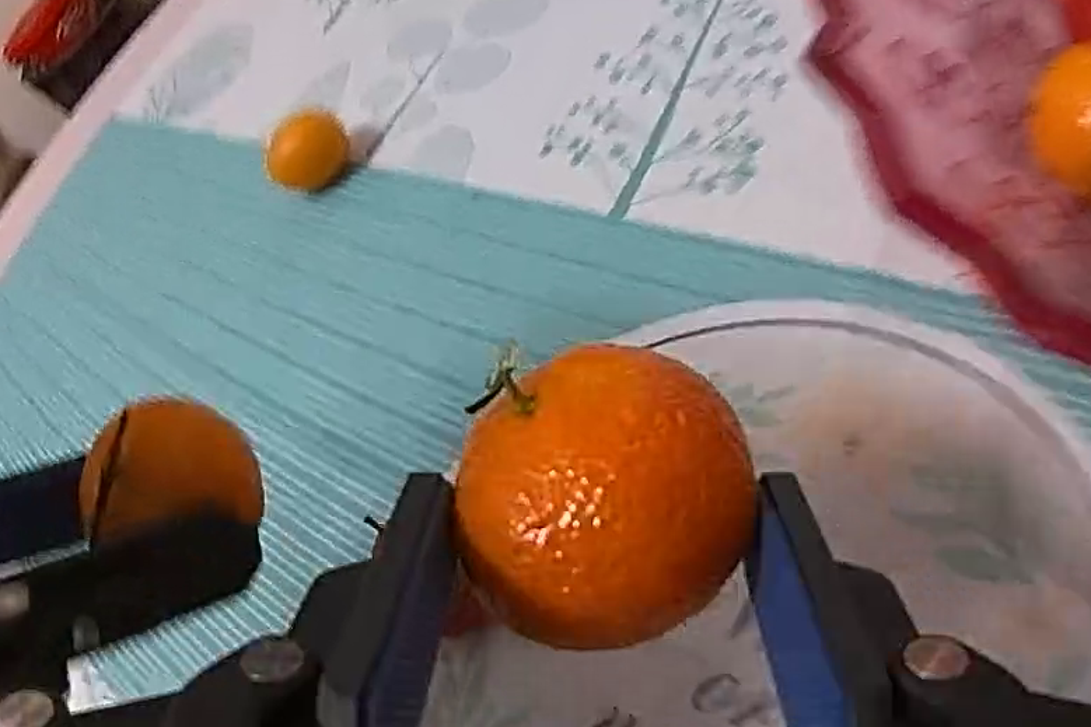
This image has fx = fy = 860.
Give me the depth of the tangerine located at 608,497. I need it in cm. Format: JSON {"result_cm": 10.2}
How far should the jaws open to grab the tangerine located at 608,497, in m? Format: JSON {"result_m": 0.040}
